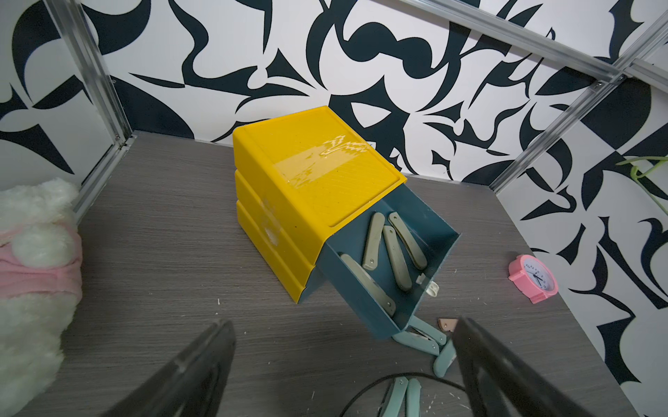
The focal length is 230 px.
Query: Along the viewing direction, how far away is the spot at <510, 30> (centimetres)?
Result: 49.9
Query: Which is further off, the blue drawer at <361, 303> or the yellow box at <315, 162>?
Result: yellow box
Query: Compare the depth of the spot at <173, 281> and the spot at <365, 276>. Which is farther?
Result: spot at <173, 281>
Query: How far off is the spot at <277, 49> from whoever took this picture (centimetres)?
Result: 50.8
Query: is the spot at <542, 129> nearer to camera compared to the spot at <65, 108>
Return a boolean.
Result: false
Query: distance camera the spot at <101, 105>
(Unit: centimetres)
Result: 52.2
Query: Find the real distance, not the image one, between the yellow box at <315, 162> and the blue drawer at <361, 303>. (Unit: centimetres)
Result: 18.4
